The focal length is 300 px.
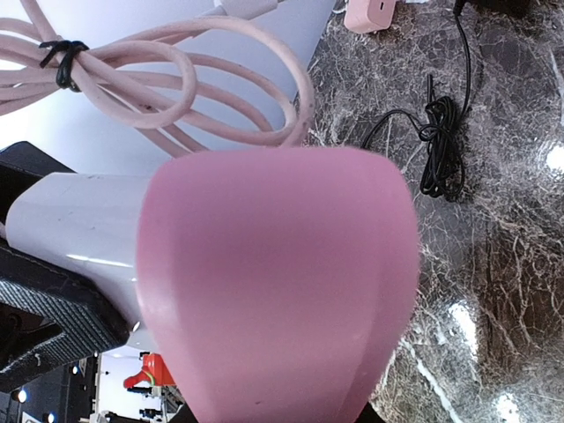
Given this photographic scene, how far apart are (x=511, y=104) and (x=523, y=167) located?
0.04 metres

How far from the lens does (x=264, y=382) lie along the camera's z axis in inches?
1.61

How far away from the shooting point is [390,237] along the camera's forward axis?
34mm

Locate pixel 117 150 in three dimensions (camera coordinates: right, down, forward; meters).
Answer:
(-0.252, -0.099, 0.436)

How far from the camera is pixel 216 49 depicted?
0.38 metres

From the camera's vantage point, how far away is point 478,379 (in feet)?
0.39

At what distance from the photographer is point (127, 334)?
0.184ft

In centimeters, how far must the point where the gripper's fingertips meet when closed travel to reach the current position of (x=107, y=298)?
6.3

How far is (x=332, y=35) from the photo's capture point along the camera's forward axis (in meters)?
0.33

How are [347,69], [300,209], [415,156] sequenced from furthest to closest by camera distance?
[347,69], [415,156], [300,209]

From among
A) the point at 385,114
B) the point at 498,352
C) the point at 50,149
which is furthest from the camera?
the point at 50,149

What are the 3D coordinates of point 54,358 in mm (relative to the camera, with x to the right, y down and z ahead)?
(-57, 38, 58)

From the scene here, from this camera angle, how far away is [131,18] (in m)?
0.33

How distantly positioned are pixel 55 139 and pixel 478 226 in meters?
0.55

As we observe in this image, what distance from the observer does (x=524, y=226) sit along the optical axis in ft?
0.37

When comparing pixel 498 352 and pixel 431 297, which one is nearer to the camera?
pixel 498 352

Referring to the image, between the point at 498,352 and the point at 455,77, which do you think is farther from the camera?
the point at 455,77

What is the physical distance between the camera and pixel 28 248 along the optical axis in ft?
0.16

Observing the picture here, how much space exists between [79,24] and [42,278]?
0.45m

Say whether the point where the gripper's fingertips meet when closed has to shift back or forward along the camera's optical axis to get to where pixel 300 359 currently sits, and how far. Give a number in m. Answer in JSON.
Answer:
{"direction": "back", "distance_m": 0.056}

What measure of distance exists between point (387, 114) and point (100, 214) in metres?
0.23

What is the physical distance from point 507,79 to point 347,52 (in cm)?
20.2

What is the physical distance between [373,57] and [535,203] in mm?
200

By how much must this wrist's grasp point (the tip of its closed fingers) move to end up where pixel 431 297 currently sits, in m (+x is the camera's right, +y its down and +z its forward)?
(0.096, 0.000, 0.069)

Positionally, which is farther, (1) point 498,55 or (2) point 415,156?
(2) point 415,156

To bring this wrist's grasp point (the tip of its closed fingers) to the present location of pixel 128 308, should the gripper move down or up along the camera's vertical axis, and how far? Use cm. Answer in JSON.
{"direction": "up", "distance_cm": 3.3}

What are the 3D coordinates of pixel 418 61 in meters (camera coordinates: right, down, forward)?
(0.110, -0.114, 0.192)
